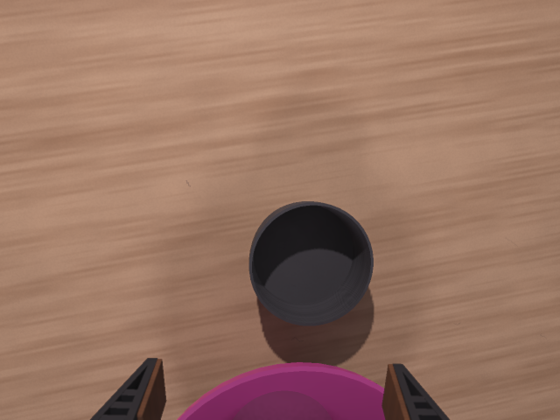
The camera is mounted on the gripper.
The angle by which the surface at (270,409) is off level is 0°.
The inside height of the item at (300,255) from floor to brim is 2.1 centimeters.
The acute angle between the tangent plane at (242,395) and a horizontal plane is 45°.
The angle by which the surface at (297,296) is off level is 0°.
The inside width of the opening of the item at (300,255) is 5.0 centimeters.
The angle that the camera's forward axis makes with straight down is 10°.
